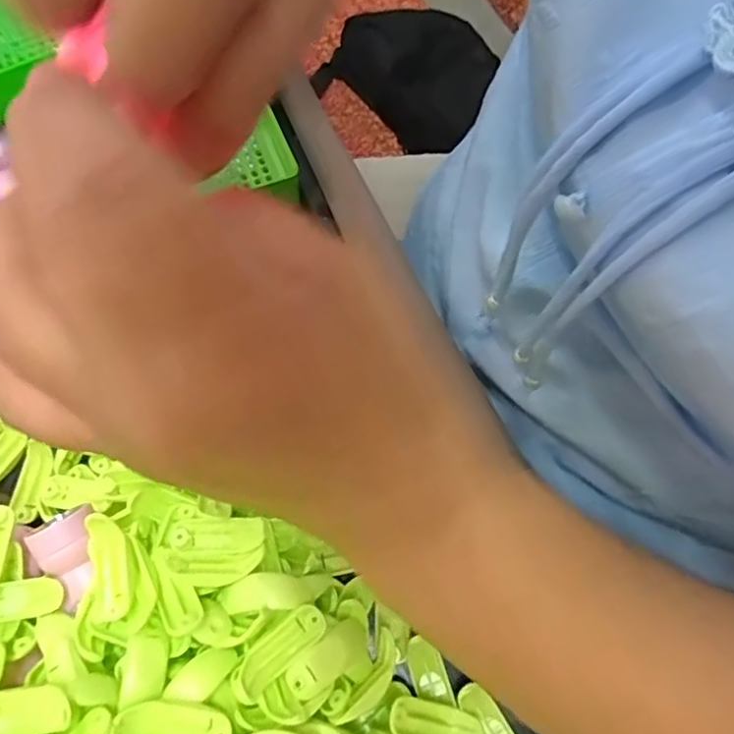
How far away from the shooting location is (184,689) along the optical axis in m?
0.24

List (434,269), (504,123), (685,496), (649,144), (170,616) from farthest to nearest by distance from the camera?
(434,269) > (504,123) > (685,496) > (170,616) > (649,144)

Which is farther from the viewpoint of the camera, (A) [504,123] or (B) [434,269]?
(B) [434,269]

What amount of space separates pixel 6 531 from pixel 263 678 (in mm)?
130

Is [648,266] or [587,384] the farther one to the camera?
[587,384]

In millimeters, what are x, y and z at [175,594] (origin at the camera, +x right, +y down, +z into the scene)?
(-78, 91, 244)

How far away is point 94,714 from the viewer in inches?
8.62

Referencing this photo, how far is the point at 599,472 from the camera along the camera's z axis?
0.988 feet

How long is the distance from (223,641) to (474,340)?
0.20 meters

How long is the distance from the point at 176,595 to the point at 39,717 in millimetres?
59

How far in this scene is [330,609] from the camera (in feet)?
0.91

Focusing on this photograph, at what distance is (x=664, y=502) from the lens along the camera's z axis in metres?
0.28

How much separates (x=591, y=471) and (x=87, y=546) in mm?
236

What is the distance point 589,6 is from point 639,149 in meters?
0.04

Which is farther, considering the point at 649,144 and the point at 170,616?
the point at 170,616

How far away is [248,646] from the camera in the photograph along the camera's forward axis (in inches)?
9.64

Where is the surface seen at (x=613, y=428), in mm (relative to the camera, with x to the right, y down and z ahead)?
(112, 28, 286)

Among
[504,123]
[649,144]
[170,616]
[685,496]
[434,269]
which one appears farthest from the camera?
[434,269]

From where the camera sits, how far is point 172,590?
24.6cm

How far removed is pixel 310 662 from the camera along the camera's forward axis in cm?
24.7

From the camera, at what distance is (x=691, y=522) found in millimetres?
279

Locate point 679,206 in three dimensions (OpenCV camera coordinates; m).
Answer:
(0.085, -0.044, 0.169)

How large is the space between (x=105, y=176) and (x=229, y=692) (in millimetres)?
215
